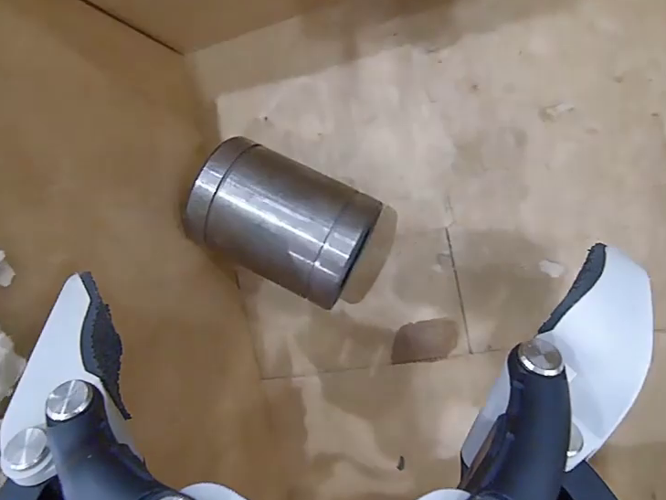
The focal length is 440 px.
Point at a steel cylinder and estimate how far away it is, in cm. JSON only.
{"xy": [284, 224], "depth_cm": 17.1}
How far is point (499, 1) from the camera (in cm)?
18.5
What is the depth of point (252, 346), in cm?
23.0
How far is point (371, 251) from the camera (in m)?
0.211
